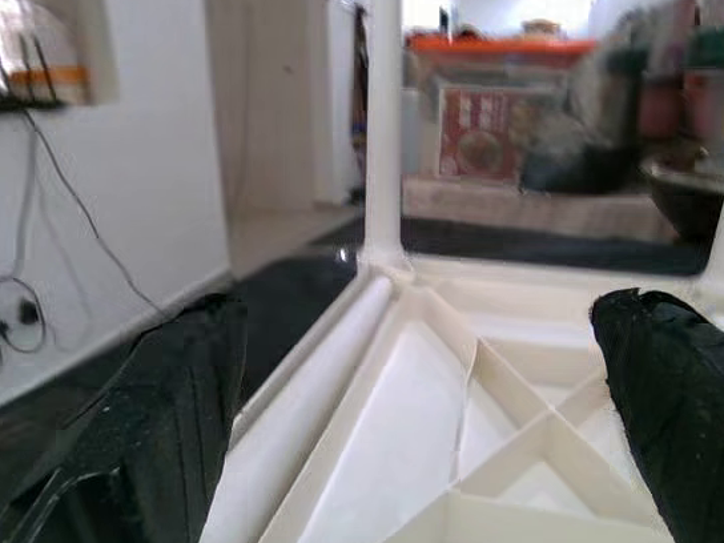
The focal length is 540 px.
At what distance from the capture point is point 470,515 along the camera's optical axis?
245 millimetres

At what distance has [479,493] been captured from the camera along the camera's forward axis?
258 millimetres

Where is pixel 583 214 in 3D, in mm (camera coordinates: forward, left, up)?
(948, -399, 101)

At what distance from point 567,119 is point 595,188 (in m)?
0.13

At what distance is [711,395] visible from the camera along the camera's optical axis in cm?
6.8

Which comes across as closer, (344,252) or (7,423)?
(7,423)

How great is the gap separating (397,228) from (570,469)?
29.4cm

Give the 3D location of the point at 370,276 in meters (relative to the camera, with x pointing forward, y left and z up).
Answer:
(0.502, -0.009, -0.004)

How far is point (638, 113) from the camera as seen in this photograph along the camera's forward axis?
0.92 metres

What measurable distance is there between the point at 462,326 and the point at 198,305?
325 mm

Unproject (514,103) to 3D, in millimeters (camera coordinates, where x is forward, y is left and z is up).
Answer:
(955, -278, 306)

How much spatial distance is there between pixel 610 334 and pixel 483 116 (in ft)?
3.13

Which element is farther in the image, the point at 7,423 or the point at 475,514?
the point at 7,423

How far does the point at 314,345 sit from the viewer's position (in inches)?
14.54

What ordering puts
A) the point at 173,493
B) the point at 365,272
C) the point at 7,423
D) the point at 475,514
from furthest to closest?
the point at 365,272
the point at 7,423
the point at 475,514
the point at 173,493

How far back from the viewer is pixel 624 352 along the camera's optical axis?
0.297 ft

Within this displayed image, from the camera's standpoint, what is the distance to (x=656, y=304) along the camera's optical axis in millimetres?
88

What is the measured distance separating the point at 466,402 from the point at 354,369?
7.6 cm

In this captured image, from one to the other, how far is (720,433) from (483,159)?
0.99 m

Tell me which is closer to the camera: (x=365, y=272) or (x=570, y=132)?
(x=365, y=272)

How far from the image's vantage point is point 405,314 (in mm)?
454

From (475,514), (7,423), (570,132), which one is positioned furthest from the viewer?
(570,132)

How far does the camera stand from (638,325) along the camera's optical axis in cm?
8.6
